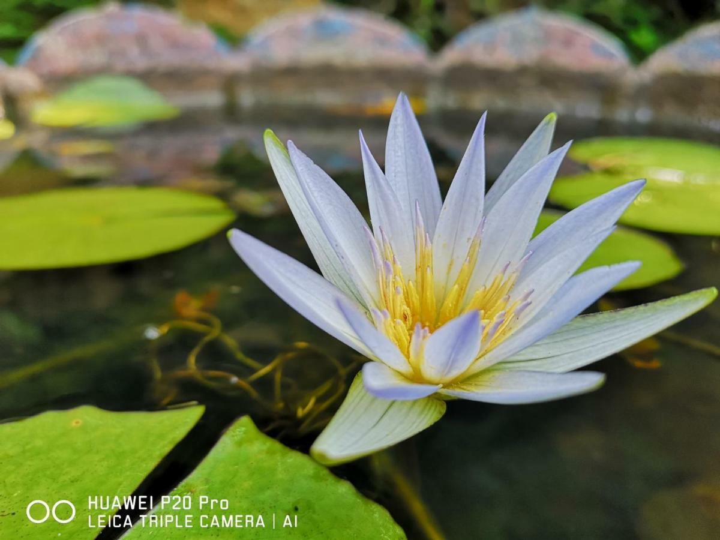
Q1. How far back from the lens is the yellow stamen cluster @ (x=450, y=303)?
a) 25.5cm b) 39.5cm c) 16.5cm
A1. c) 16.5cm

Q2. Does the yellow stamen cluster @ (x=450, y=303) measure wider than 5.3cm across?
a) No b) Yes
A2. a) No

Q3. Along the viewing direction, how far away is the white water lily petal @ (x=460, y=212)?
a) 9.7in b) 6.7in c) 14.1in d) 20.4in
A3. b) 6.7in

